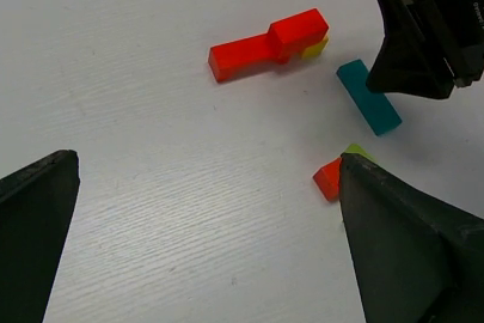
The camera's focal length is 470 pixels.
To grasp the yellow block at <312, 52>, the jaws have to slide right.
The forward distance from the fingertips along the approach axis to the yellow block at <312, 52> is 25.7 cm.
